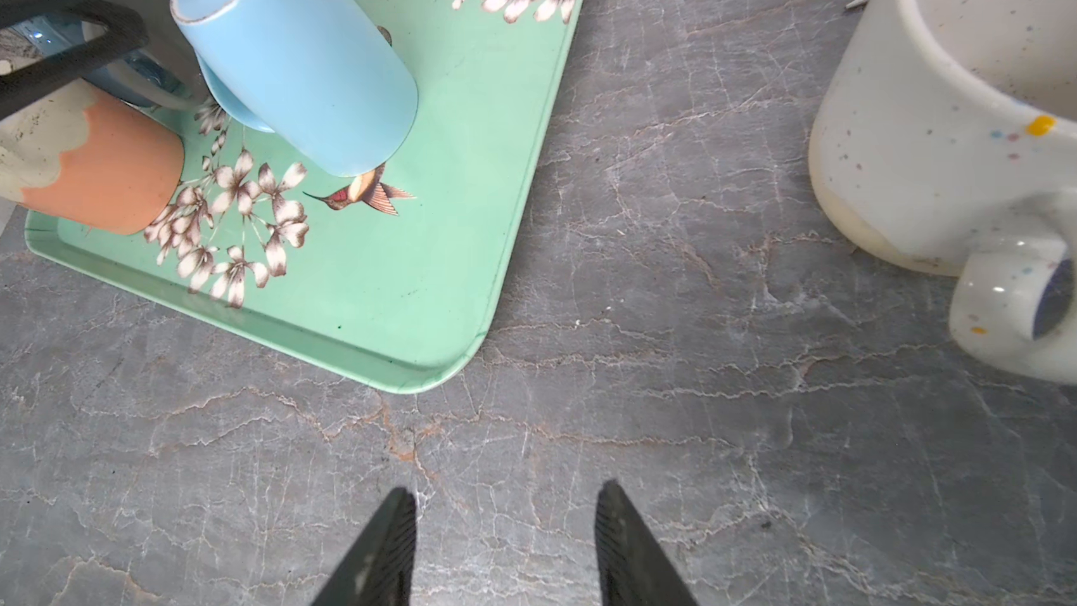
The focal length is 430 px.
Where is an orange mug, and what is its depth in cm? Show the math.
Pixel: (97, 172)
Edge pixels: (38, 211), (91, 85)
Size in the image = √((91 - 38)² + (211 - 85)²) = 137 px
True size ≈ 8.6 cm
Depth = focal length · true size / size in the image = 430 · 8.6 / 137 = 27.0 cm
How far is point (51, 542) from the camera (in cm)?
27.6
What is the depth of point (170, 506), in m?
0.25
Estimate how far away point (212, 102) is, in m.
0.35
